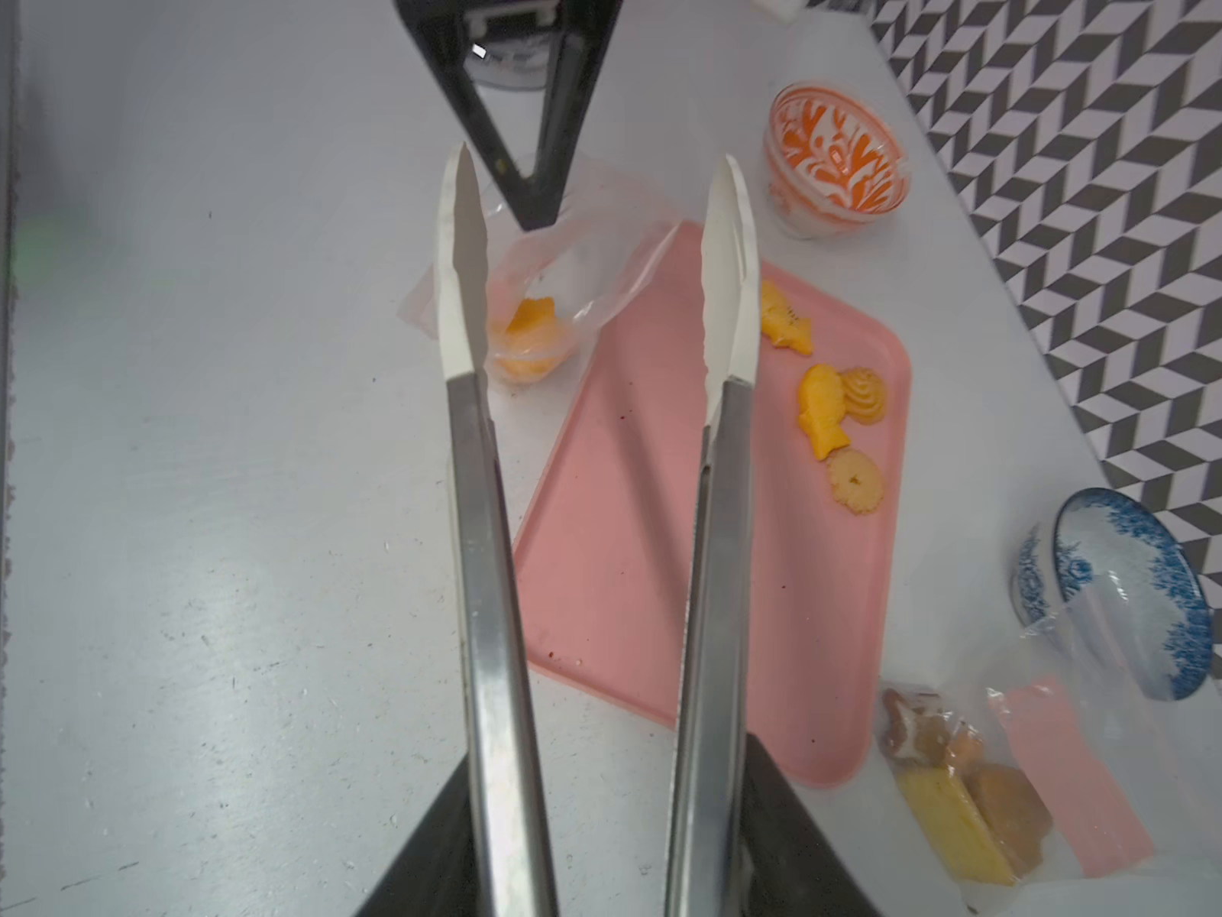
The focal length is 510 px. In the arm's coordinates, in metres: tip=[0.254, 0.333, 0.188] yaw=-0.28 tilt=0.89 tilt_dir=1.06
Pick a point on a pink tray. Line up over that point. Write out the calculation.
Pink tray: pixel (606, 533)
Going straight down, the gripper lands at: (484, 730)
Error right in the picture ≈ 0.063 m
Error up in the picture ≈ 0.097 m
Picture right, in the arm's axes = (cos(yaw), sin(yaw)) = (cos(-0.28), sin(-0.28)) = (0.961, -0.276)
Picture up, in the arm's axes = (-sin(yaw), cos(yaw)) = (0.276, 0.961)
Move = error right × picture right + error up × picture up = 0.063 × (0.961, -0.276) + 0.097 × (0.276, 0.961) = (0.087, 0.076) m
Goal = tip + move = (0.254, 0.333) + (0.087, 0.076) = (0.341, 0.409) m
Distance to move = √(0.087² + 0.076²) = 0.116 m
Lined up to begin with (within 0.02 m)? 0.116 ≥ 0.02, so no
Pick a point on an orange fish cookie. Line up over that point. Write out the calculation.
Orange fish cookie: pixel (819, 393)
Going straight down, the gripper lands at: (484, 730)
Error right in the picture ≈ 0.211 m
Error up in the picture ≈ 0.200 m
Picture right, in the arm's axes = (cos(yaw), sin(yaw)) = (cos(-0.28), sin(-0.28)) = (0.961, -0.276)
Picture up, in the arm's axes = (-sin(yaw), cos(yaw)) = (0.276, 0.961)
Move = error right × picture right + error up × picture up = 0.211 × (0.961, -0.276) + 0.200 × (0.276, 0.961) = (0.258, 0.134) m
Goal = tip + move = (0.254, 0.333) + (0.258, 0.134) = (0.512, 0.467) m
Distance to move = √(0.258² + 0.134²) = 0.291 m
Lined up to begin with (within 0.02 m)? 0.291 ≥ 0.02, so no
